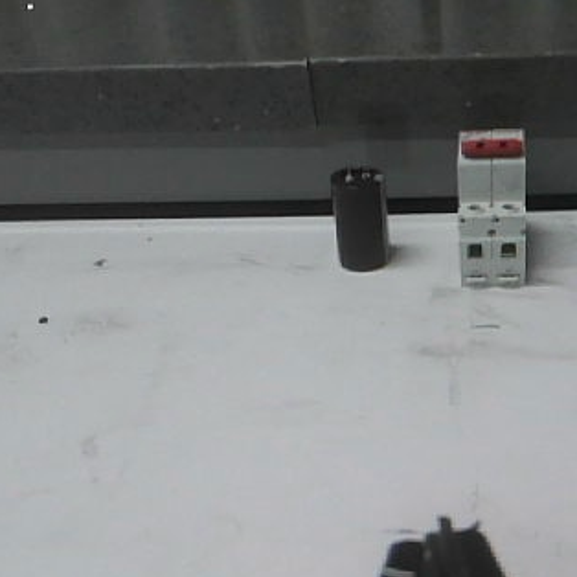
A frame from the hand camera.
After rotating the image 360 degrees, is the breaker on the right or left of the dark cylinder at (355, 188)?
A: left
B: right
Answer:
B
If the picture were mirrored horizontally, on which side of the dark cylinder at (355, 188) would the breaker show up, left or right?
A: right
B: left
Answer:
B
